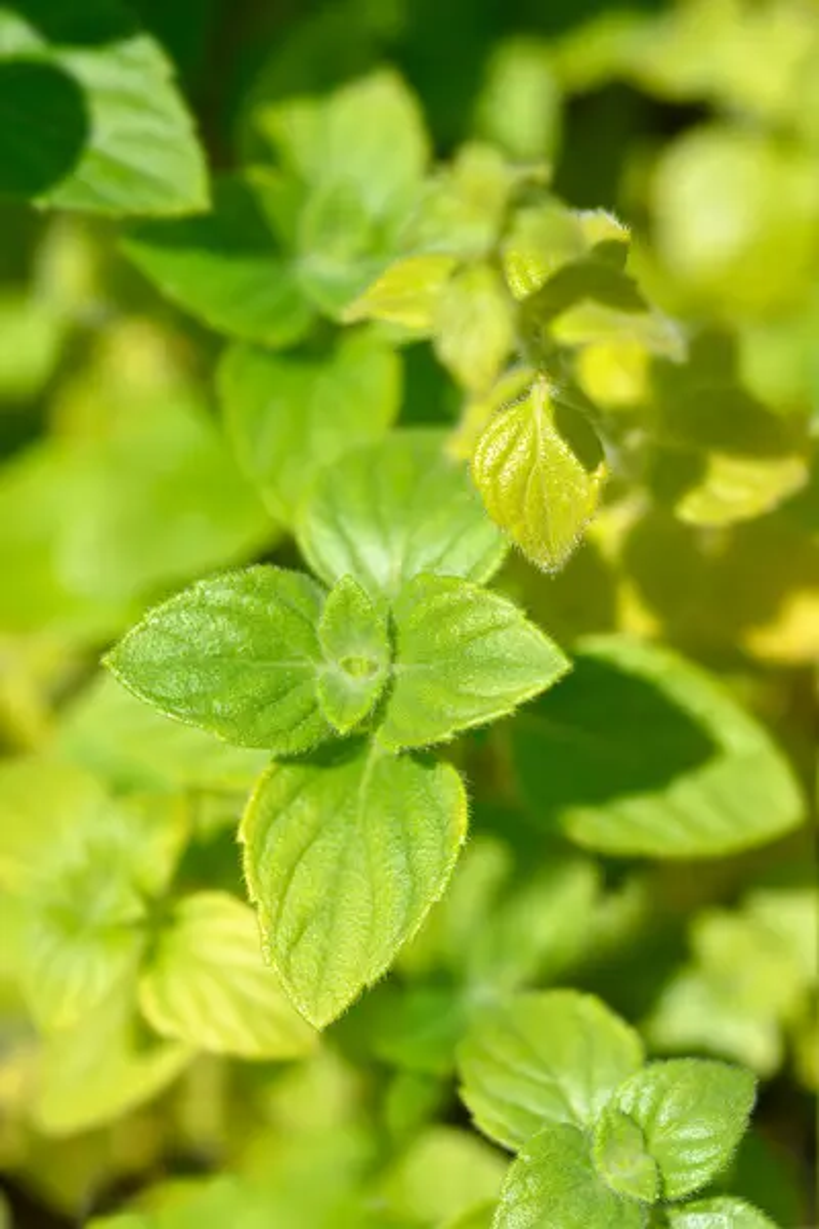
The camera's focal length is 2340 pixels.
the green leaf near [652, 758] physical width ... 2.0 cm.
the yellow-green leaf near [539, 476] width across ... 1.0 cm.
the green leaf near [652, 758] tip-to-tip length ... 2.8 cm.
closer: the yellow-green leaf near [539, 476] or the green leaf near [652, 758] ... The yellow-green leaf.
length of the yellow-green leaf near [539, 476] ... 1.5 cm.
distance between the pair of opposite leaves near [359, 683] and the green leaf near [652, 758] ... 4.2 cm.
